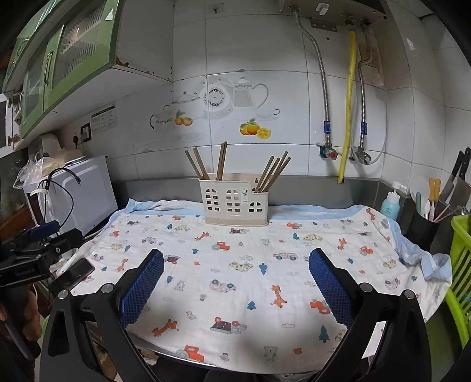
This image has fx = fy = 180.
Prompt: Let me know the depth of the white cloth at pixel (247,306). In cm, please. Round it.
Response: I'd say 28 cm.

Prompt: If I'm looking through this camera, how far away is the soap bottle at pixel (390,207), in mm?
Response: Its depth is about 410 mm.

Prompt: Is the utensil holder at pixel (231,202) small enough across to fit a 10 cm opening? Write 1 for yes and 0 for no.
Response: 0

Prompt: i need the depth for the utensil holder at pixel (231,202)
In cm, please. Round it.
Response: Approximately 51 cm.

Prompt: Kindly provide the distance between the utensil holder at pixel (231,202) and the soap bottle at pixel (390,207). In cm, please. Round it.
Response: approx 50 cm

